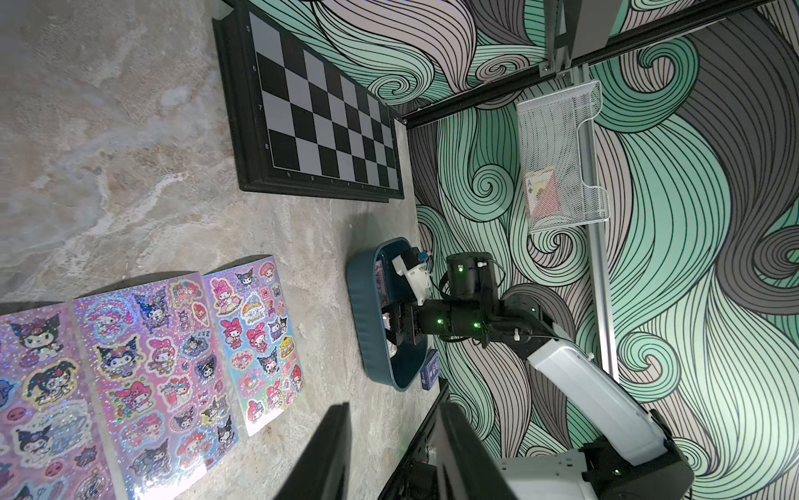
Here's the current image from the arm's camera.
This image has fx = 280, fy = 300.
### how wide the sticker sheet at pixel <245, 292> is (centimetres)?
8.0

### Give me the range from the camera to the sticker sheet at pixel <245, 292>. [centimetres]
31.3

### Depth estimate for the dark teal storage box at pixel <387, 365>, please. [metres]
0.451

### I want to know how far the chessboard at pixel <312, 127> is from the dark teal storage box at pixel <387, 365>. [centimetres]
35.1

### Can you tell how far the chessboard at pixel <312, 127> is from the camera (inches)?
15.0

